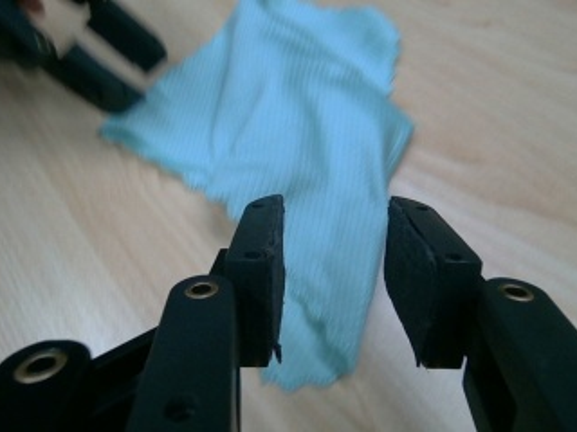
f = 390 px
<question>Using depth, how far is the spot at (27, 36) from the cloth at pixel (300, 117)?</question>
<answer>12.3 centimeters.</answer>
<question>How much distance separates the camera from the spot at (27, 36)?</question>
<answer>16.4 centimeters.</answer>
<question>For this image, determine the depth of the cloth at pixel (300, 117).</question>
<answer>20.7 centimeters.</answer>
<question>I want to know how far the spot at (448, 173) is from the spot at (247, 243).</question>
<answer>14.5 centimeters.</answer>
